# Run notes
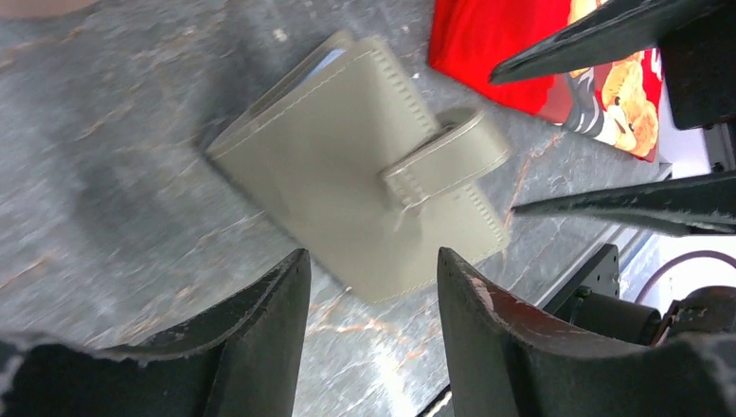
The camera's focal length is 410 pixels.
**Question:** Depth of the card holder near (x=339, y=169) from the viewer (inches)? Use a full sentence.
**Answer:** The distance between the lens and the card holder near (x=339, y=169) is 5.8 inches.

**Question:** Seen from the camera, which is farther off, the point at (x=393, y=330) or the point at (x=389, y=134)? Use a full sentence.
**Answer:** For the point at (x=393, y=330) versus the point at (x=389, y=134), the deeper object is the point at (x=393, y=330).

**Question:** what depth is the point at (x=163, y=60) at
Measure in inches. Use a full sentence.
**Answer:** In camera coordinates, the point at (x=163, y=60) has a depth of 5.6 inches.

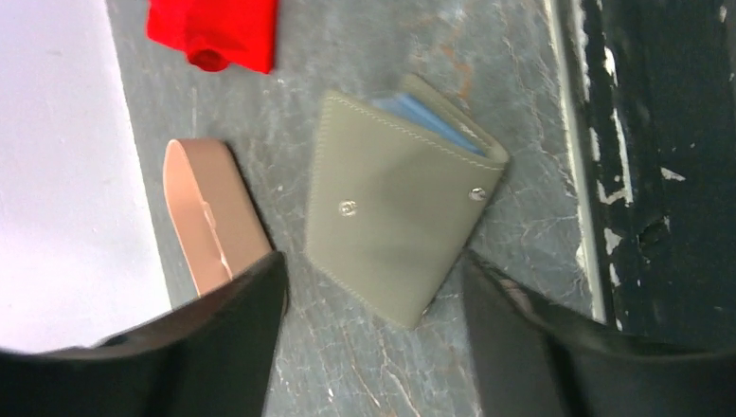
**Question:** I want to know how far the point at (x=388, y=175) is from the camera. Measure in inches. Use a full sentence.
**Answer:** From the viewpoint of this photo, the point at (x=388, y=175) is 7.0 inches away.

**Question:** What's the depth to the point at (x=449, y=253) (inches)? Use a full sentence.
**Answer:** Measured from the camera, the point at (x=449, y=253) is 7.4 inches away.

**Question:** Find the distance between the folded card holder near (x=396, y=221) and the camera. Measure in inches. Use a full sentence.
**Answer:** Looking through the camera, the folded card holder near (x=396, y=221) is about 7.4 inches away.

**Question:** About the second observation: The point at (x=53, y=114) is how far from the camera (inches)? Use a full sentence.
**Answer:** In camera coordinates, the point at (x=53, y=114) has a depth of 25.4 inches.

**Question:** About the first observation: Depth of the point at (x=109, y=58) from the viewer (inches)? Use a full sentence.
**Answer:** The depth at the point at (x=109, y=58) is 5.2 inches.

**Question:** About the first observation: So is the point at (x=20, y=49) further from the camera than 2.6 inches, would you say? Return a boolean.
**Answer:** true

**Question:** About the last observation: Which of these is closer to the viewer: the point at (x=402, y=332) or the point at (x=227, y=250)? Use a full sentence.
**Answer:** Between the point at (x=402, y=332) and the point at (x=227, y=250), the lens is nearest to the point at (x=402, y=332).

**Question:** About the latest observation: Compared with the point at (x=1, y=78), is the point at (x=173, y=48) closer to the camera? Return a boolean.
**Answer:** true

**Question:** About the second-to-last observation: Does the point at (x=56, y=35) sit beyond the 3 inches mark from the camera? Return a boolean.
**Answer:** true

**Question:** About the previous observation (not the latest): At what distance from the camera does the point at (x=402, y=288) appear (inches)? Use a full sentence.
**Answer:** In camera coordinates, the point at (x=402, y=288) has a depth of 7.4 inches.

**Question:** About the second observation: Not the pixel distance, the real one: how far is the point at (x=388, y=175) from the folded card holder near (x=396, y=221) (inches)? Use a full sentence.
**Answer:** The segment joining the point at (x=388, y=175) and the folded card holder near (x=396, y=221) has a length of 0.9 inches.

